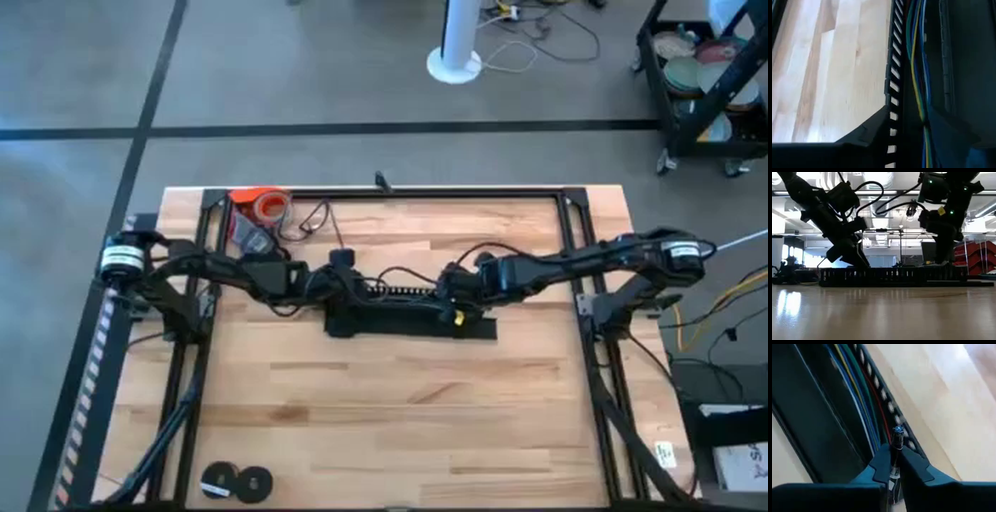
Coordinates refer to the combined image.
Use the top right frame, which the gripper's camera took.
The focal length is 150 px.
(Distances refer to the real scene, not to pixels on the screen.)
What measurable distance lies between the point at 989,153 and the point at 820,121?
0.656 ft

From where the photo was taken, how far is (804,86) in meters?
0.235

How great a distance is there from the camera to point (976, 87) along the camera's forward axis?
5.15 inches

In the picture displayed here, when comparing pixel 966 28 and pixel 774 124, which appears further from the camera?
pixel 774 124

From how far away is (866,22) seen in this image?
0.217 m

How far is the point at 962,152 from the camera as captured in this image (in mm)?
60

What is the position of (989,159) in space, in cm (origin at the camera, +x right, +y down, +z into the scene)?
(3.4, 2.5, 4.5)

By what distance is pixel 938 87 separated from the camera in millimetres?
143

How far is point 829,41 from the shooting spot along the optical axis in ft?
0.782

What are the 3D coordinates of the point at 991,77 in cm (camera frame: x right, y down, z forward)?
(9.8, -0.6, 12.8)

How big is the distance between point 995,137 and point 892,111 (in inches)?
3.50

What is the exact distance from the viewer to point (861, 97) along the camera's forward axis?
18.9 centimetres

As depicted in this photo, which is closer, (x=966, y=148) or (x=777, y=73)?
(x=966, y=148)

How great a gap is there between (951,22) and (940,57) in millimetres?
44

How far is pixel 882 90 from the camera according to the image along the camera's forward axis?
0.588ft

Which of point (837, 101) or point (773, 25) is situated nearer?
point (837, 101)

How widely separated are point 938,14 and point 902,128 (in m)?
0.129
